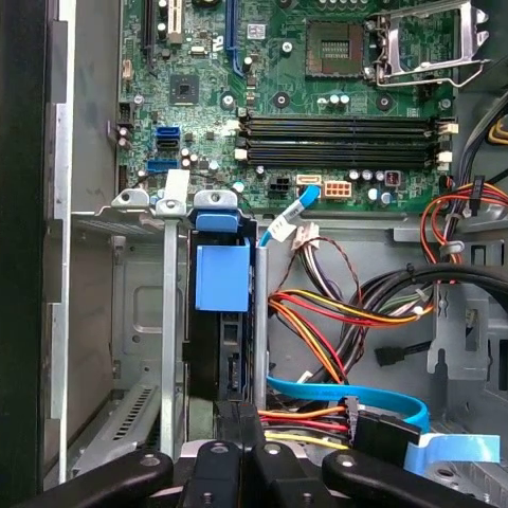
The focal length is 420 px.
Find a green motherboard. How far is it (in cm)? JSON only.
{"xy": [256, 100], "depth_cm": 30.8}
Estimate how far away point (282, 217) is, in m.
0.26
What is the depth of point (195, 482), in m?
0.09
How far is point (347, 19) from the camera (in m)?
0.30
